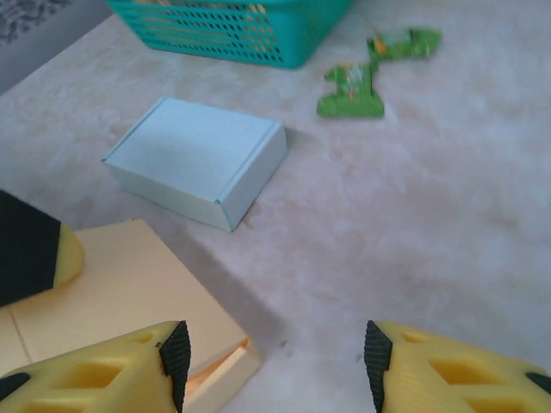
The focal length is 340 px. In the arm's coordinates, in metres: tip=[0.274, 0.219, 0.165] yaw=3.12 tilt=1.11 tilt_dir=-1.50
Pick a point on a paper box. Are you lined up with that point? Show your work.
Paper box: pixel (134, 286)
Where the gripper would land if lowered straight down: (322, 409)
Offset right in the picture ≈ -0.108 m
Offset up in the picture ≈ 0.064 m
Picture right, in the arm's axes = (cos(yaw), sin(yaw)) = (cos(3.12), sin(3.12)) = (-1.000, 0.022)
Picture up, in the arm's axes = (-sin(yaw), cos(yaw)) = (-0.022, -1.000)
Move = offset right · picture right + offset up · picture up = -0.108 · (-1.000, 0.022) + 0.064 · (-0.022, -1.000) = (0.107, -0.066) m
Goal = tip + move = (0.274, 0.219) + (0.107, -0.066) = (0.381, 0.153) m
Distance to move = √(0.107² + (-0.066)²) = 0.126 m
Lined up (within 0.02 m)? 0.126 ≥ 0.02, so no
